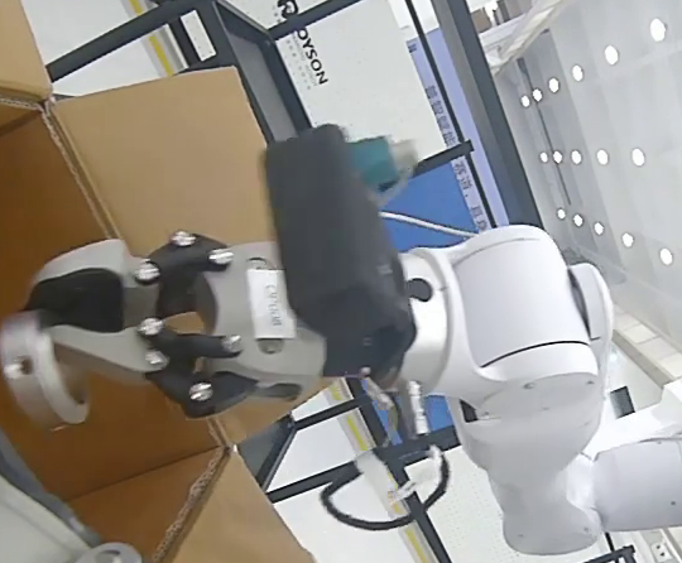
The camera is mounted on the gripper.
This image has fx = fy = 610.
viewer distance to the surface at (323, 265)	20.3cm.
the surface at (500, 342) depth value	32.5cm.
true distance the surface at (587, 336) to the surface at (197, 293)	21.2cm.
camera-to-surface at (577, 96) distance	642.6cm.
the surface at (673, 97) compared to the surface at (587, 336), nearer	The surface at (587, 336).
the surface at (500, 342) → the surface at (323, 265) length	15.7cm.
depth reading for the surface at (197, 293)	30.5cm.
